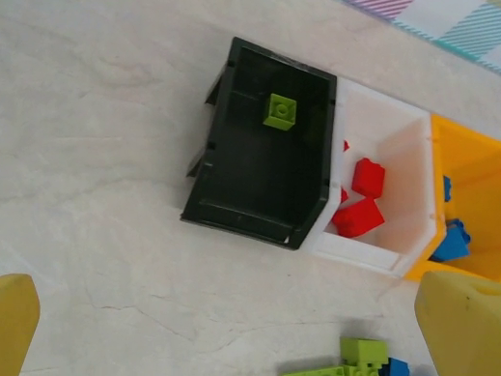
[request] A point further along the ray from the small lime-green plastic brick at (365, 352) past the lime green lego at (281, 109) lies on which side of the lime green lego at (281, 109), right or left?
[reply] Left.
[request] If only the left half of the picture were blacked out, would the small lime-green plastic brick at (365, 352) be mostly blacked out too?
[reply] No.
[request] A stop to keep the lime green lego at (281, 109) from being shoved away by the gripper should go on which side of the lime green lego at (281, 109), left or right, in the camera's view?
[reply] Right.
[request] If the picture were flipped upside down, would the lime green lego at (281, 109) be below the larger red lego at (354, 220)?
[reply] Yes.
